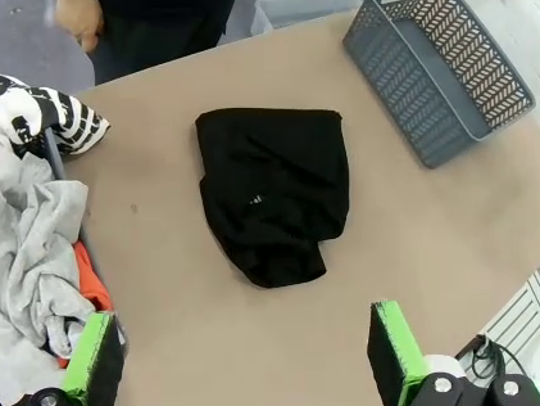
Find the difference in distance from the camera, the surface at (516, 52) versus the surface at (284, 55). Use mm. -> It's 1065 millimetres farther away.
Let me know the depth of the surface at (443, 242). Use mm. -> Depth: 700 millimetres.
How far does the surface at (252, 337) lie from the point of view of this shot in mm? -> 563 millimetres.
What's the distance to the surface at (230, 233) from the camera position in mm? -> About 563 millimetres.
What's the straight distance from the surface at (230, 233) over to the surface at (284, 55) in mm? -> Roughly 328 millimetres in a straight line.
